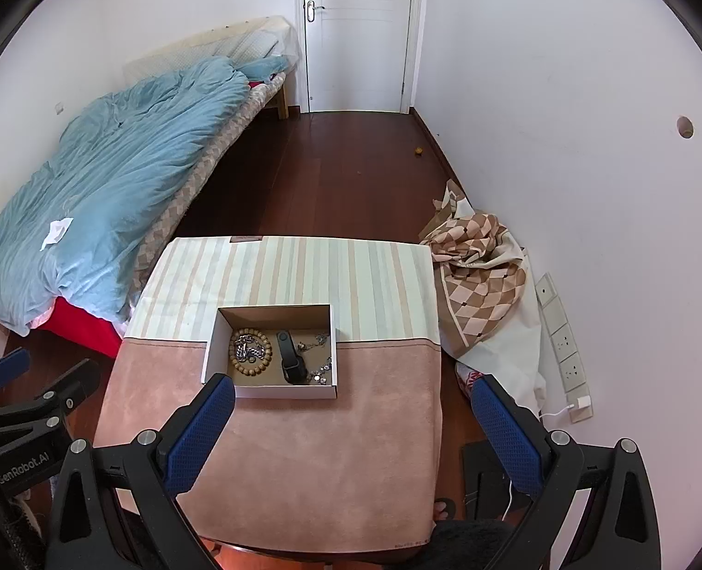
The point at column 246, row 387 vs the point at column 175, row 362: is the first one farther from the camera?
No.
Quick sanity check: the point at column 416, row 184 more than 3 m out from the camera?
No.
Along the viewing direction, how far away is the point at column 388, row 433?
0.361 m.
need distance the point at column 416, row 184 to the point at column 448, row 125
0.453 m.
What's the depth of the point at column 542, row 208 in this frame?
0.717 m.
